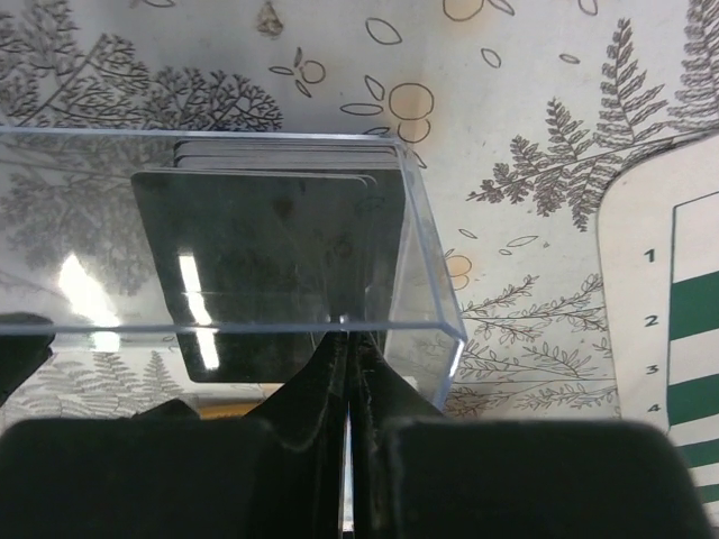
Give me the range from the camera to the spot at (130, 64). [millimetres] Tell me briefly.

Relative to the camera, the spot at (130, 64) sits at a depth of 108 mm.

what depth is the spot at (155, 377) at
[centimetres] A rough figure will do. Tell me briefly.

The spot at (155, 377) has a depth from the camera of 20 cm.

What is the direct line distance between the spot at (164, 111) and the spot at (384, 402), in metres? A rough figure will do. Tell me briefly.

As the crow flies, the spot at (164, 111) to the spot at (384, 402) is 0.09 m.

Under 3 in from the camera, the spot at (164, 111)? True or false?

False.

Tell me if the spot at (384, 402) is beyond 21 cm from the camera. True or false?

False.

